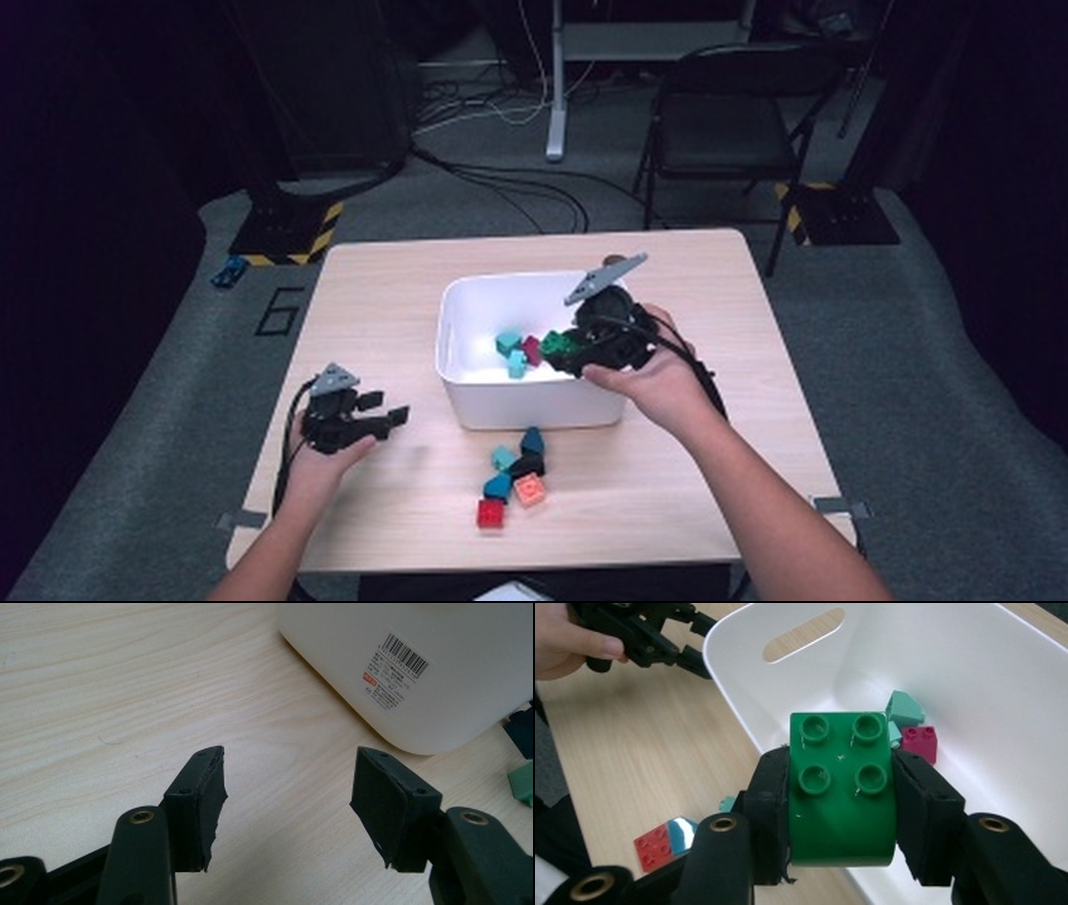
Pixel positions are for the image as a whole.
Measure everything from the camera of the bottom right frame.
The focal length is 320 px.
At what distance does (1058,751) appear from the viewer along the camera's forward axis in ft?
0.714

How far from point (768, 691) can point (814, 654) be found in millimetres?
55

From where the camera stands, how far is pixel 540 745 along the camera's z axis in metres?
1.109

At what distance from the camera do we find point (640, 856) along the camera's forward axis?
274 millimetres

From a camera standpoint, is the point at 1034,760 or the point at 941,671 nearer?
the point at 1034,760

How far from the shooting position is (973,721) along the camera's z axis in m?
0.272

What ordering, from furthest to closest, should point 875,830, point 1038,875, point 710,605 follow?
1. point 710,605
2. point 875,830
3. point 1038,875

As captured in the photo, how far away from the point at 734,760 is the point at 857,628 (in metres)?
0.179

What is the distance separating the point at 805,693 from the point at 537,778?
1141 millimetres

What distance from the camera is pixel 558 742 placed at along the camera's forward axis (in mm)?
358

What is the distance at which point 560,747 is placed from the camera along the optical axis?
355mm

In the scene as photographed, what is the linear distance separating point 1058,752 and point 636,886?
268 millimetres

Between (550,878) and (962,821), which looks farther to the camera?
(550,878)

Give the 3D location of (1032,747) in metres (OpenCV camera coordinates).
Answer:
(0.177, -0.004, 0.234)

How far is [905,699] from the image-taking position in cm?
30.7

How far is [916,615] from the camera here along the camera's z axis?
0.259 m

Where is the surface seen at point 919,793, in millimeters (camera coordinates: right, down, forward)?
(29, 9, 75)
